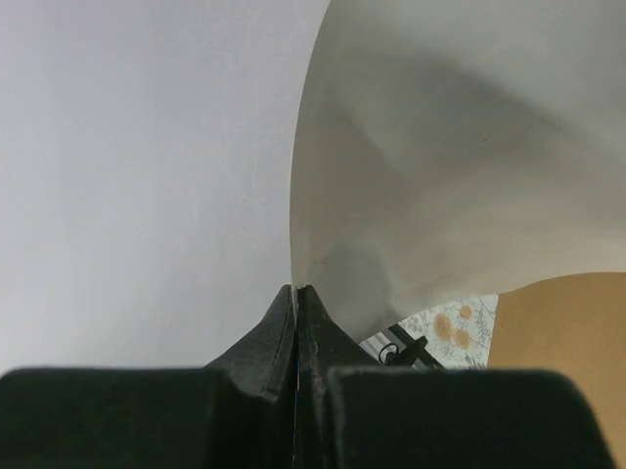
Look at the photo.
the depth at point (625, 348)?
About 39.5 cm
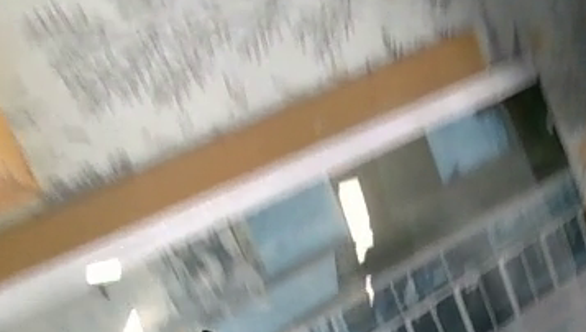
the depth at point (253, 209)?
About 34.3 cm
